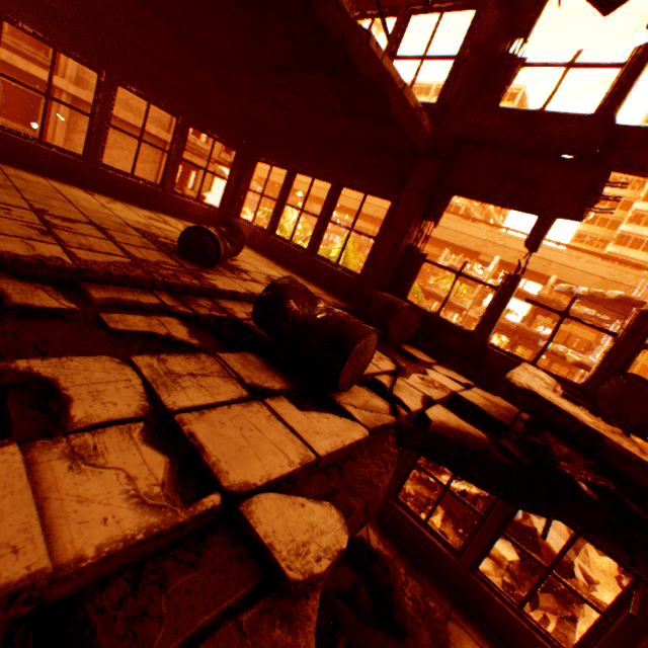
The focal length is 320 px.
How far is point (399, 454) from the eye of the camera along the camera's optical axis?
538 cm

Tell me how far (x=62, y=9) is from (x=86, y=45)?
0.46 meters

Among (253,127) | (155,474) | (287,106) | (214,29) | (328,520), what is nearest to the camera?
(155,474)

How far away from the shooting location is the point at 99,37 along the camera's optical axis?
17.1 ft

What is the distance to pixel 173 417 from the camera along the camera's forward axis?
1531mm

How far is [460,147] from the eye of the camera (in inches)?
194

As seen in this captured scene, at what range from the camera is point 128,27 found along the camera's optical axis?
4.80 meters

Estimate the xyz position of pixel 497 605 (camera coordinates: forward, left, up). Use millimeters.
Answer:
(4383, -2349, -3814)

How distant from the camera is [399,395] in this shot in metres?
2.80

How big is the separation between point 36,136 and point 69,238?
57.6 feet

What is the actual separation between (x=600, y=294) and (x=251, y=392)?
17.3 metres

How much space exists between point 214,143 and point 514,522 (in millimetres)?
20833

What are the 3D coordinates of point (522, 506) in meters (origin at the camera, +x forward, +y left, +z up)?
(2.60, -1.60, -1.47)

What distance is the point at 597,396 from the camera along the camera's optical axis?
3.31 metres

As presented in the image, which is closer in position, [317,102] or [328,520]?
[328,520]

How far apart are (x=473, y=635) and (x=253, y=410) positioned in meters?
4.95

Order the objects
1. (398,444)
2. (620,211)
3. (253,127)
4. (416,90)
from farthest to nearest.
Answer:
(416,90), (620,211), (253,127), (398,444)

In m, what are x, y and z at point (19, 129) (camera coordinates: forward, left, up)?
(14.20, 13.33, 8.54)

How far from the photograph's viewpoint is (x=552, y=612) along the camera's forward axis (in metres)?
14.0

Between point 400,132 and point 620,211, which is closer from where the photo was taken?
point 400,132

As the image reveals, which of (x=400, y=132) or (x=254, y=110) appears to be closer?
(x=400, y=132)

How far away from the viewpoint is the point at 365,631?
9.84 feet

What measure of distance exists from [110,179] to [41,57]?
13.7m
